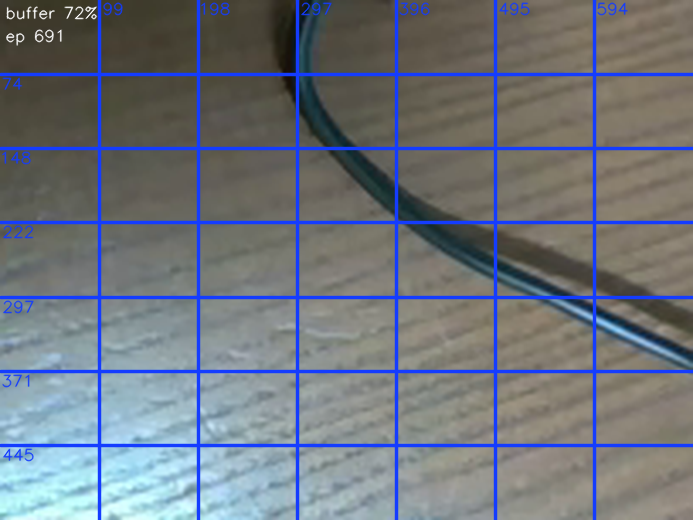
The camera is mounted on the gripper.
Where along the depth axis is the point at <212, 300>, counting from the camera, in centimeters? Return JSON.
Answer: {"value_cm": 16.8}
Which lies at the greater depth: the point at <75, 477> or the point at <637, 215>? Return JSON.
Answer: {"value": "point at <637, 215>"}
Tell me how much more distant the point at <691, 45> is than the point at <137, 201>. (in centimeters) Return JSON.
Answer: {"value_cm": 3.0}
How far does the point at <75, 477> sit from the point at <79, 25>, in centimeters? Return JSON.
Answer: {"value_cm": 6.3}
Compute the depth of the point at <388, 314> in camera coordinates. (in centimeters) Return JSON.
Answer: {"value_cm": 17.7}
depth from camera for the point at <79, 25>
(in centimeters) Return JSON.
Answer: {"value_cm": 15.7}
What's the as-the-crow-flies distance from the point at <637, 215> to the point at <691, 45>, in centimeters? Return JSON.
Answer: {"value_cm": 3.3}
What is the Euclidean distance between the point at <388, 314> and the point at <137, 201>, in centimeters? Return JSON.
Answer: {"value_cm": 4.3}
